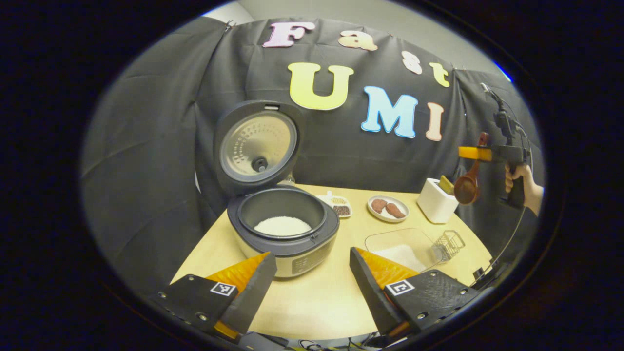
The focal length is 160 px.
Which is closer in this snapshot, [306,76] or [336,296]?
[336,296]

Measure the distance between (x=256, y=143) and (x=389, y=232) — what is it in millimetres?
584

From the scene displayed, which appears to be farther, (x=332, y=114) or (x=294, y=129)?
(x=332, y=114)

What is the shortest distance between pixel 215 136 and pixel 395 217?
0.744m

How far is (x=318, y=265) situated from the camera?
1.236 feet

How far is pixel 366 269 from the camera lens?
9.6 cm

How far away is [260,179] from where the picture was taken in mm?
418

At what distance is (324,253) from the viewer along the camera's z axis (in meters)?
0.329

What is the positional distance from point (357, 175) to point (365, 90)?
1.935ft

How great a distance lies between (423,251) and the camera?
40.3 centimetres

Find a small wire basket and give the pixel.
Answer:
(448,243)

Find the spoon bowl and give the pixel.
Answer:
(466, 189)

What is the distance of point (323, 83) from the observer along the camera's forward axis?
689 mm

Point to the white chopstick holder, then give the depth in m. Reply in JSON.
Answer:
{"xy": [435, 201], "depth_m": 0.565}

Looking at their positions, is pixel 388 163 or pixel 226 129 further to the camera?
pixel 388 163

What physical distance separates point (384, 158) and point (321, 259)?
2.631 feet

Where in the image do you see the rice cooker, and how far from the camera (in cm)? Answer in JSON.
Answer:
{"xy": [282, 229], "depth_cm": 41.7}

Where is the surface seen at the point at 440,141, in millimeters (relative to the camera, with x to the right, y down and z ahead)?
(998, -335, 869)

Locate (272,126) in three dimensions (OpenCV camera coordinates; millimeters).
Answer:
(-101, -152, 362)

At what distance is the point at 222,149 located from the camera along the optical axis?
0.302m

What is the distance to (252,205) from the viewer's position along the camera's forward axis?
1.308ft
